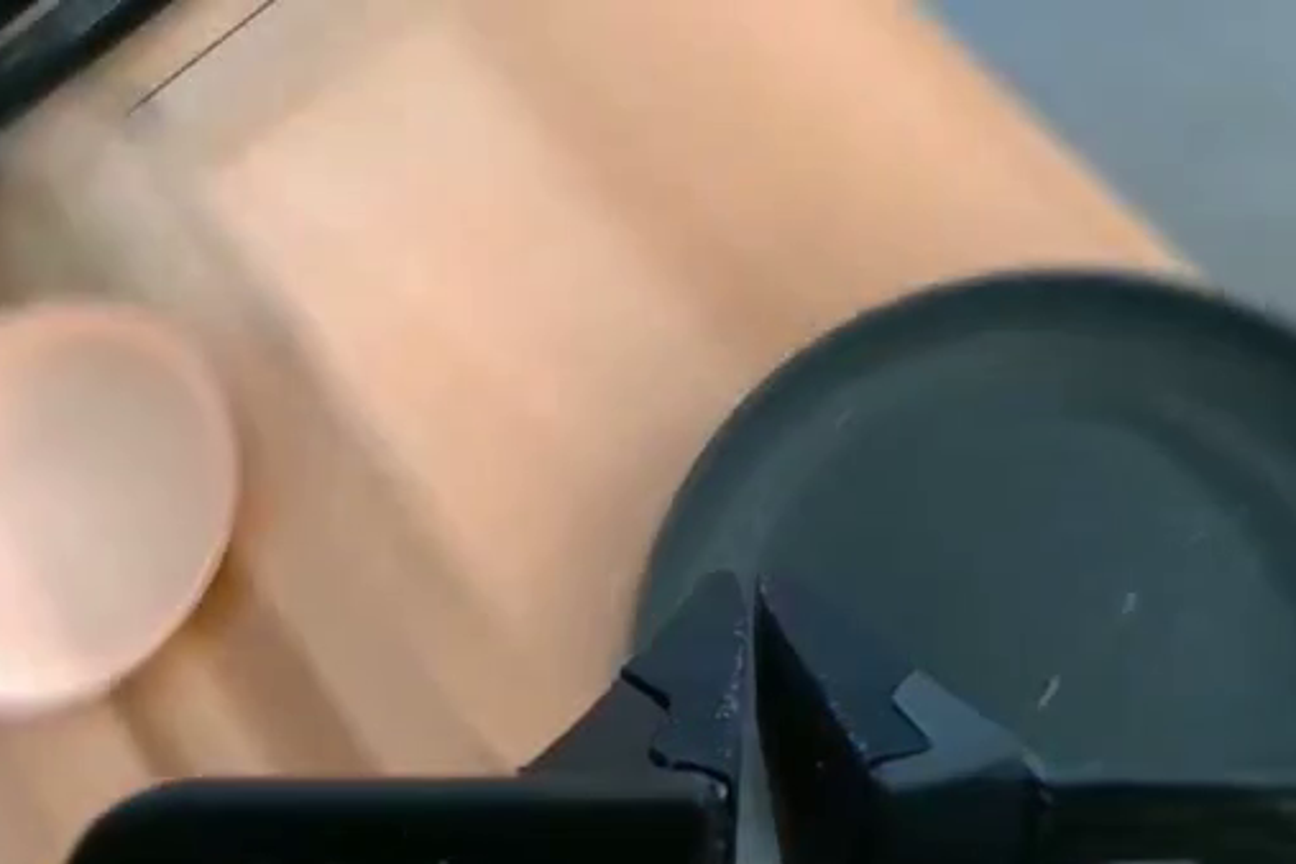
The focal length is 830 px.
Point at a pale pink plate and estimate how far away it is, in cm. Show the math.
Location: (47, 474)
Opposite edges: (43, 308), (43, 709)
Apparent size = 709 - 308 = 401 px
True size: about 19.3 cm
Distance from the camera = focal length * true size / apparent size = 830 * 19.3 / 401 = 39.9 cm
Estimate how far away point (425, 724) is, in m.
0.359
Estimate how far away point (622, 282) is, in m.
0.385
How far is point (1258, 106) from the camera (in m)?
1.113
